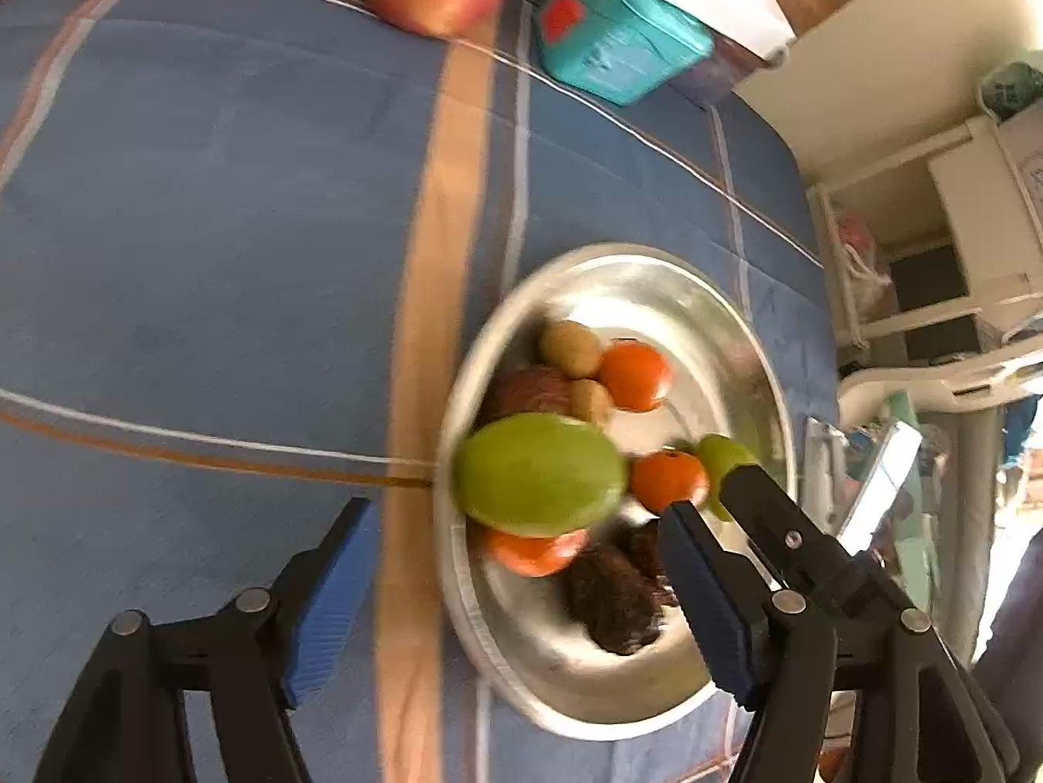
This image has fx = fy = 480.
(1) In the actual world, the steel bowl at 517,630 is how far from the large green fruit at 530,473? In m, please. Leave out the unit.
Solution: 0.089
(2) Which is farther away in this picture, the steel bowl at 517,630 or the teal box at 612,40?
Solution: teal box
(3) How wide must the gripper open to fit around the large green fruit at 530,473? In m, please. Leave out the unit.
Solution: 0.038
(4) What would the large green fruit at 530,473 measure tip to tip? In m, please. Leave out the unit.
Solution: 0.053
